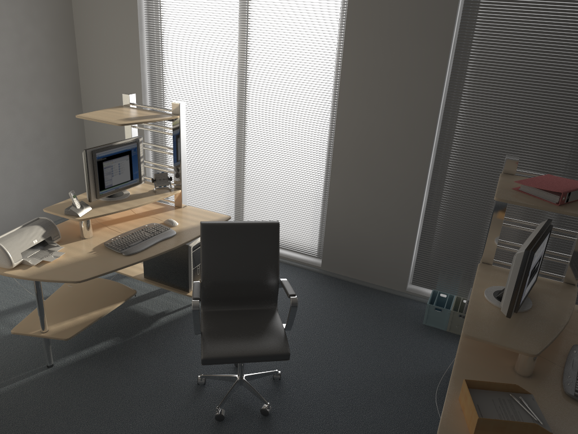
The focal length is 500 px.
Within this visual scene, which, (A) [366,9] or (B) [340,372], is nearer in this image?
(B) [340,372]

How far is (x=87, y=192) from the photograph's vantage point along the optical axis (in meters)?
3.46

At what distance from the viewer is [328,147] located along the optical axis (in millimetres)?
4305

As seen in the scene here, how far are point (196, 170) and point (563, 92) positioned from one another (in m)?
3.21

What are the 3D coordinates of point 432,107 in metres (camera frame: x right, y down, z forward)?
(1.08, -0.82, 3.76)

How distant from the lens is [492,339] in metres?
2.39

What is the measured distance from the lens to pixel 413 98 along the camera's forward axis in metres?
3.79

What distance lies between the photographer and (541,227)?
2625 mm

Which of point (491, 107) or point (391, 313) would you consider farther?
point (391, 313)

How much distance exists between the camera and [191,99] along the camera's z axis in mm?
4730

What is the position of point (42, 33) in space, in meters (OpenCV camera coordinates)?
(-2.28, -1.69, 4.63)

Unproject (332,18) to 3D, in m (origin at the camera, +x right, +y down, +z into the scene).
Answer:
(0.35, -1.59, 4.03)

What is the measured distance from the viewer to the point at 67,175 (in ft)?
17.3

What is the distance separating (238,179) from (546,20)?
2805 millimetres

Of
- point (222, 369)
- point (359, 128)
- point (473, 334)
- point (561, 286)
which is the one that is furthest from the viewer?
point (359, 128)

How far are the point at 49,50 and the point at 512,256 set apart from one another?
452 cm

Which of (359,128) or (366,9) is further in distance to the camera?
(359,128)

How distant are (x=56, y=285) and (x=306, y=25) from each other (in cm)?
300

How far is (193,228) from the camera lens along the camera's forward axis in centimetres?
367

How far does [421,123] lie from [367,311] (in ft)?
5.14

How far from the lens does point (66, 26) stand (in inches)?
191

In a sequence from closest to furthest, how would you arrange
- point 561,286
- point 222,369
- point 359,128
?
point 561,286
point 222,369
point 359,128

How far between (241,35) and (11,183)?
8.37 feet
